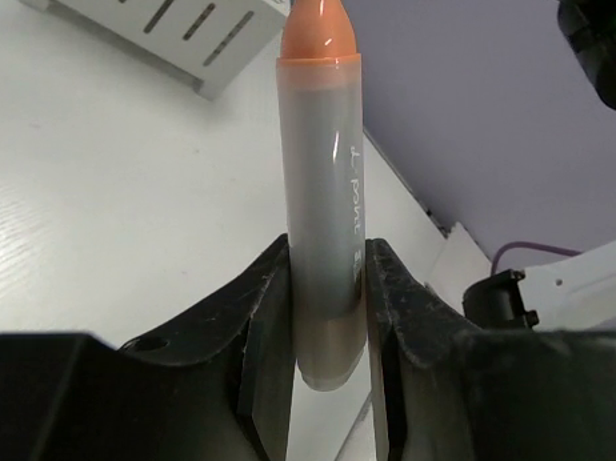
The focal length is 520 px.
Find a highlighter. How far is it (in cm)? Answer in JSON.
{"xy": [318, 68], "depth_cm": 10.3}
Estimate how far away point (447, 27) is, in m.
0.727
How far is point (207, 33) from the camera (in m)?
0.480
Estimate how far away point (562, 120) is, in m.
0.712
